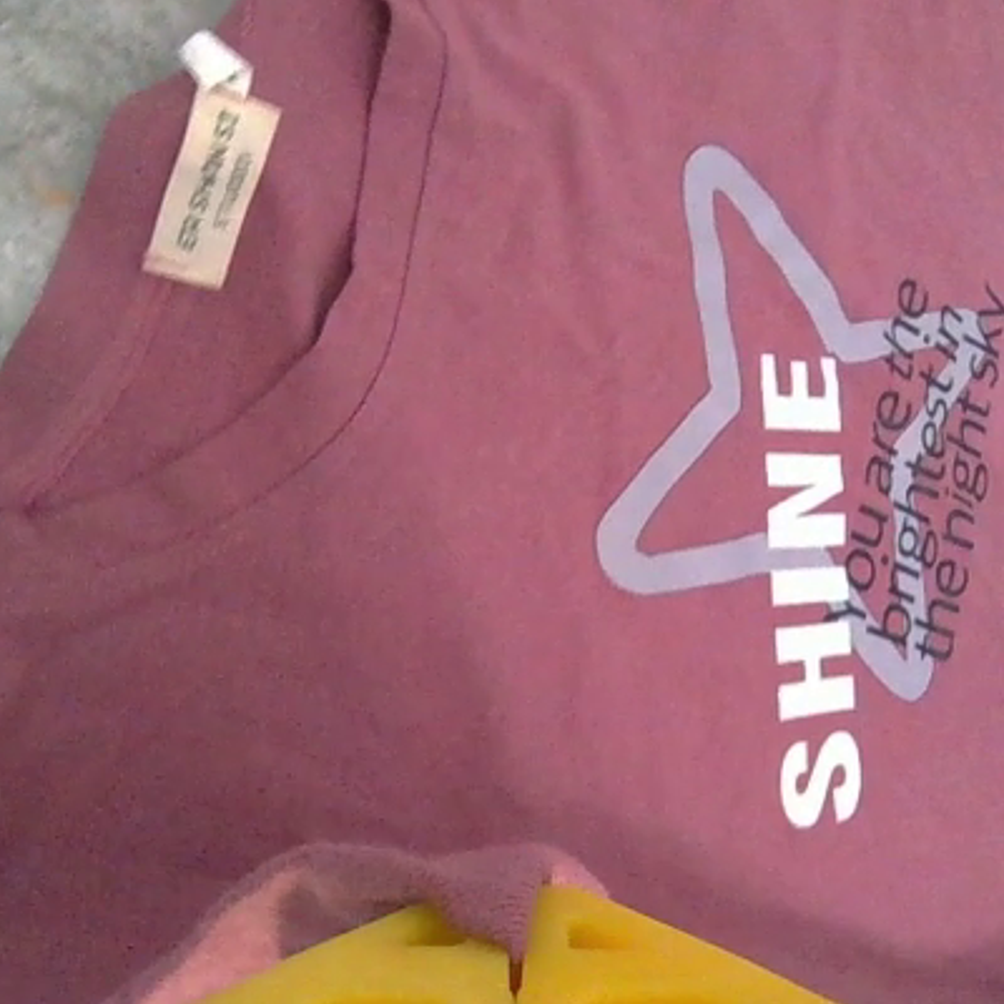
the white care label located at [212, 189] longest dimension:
4.4 centimetres.
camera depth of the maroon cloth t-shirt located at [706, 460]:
28.6 centimetres.
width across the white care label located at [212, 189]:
1.7 centimetres.
